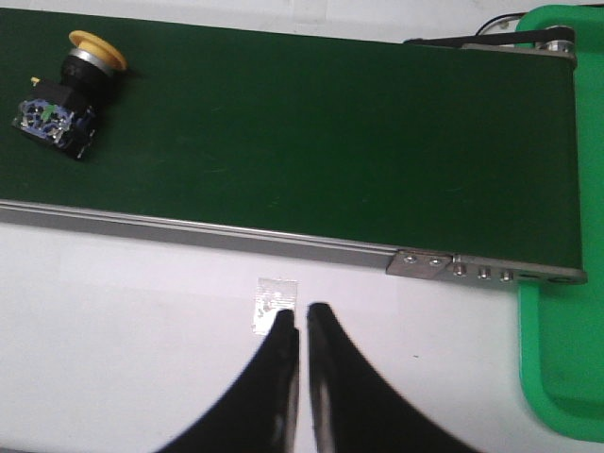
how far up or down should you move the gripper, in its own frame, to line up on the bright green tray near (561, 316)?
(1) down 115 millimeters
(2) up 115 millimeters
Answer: (1)
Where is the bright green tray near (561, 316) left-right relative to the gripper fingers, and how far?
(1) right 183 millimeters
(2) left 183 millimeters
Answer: (1)
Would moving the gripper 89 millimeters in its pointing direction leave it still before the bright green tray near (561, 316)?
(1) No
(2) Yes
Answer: (2)
